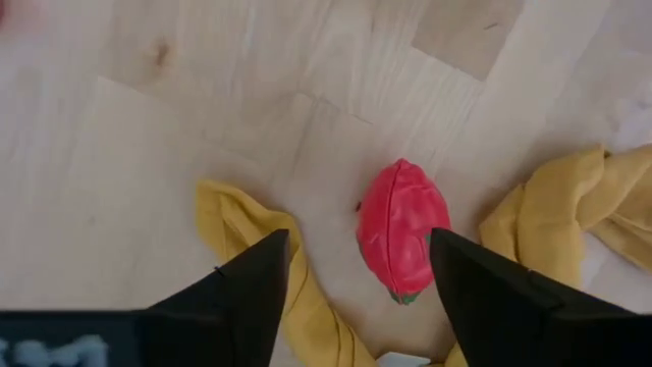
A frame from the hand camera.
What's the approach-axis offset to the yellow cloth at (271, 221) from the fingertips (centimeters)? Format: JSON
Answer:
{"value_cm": 6.7}
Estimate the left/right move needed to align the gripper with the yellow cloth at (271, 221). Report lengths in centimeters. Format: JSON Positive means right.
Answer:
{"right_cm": -4.1}
